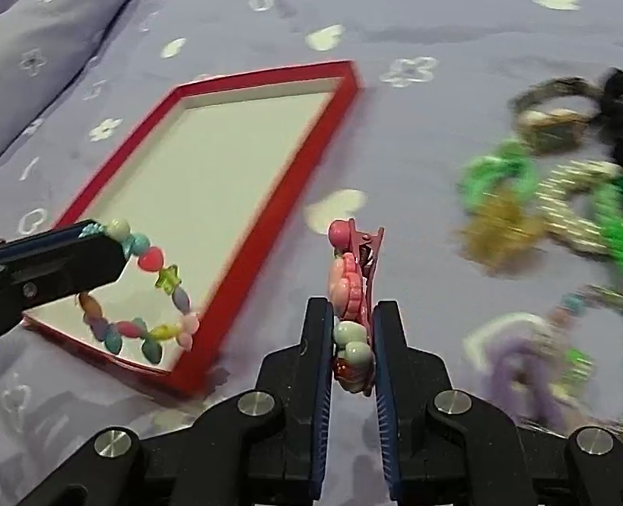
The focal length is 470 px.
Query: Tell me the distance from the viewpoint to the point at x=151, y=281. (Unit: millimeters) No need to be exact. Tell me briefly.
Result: Maybe 311 millimetres.
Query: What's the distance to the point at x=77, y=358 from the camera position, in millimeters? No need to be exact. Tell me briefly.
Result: The depth is 271 millimetres.
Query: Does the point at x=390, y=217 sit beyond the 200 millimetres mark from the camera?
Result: yes
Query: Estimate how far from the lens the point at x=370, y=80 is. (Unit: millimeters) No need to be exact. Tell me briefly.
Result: Roughly 376 millimetres.
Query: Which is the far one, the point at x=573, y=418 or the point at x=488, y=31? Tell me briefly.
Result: The point at x=488, y=31 is further.
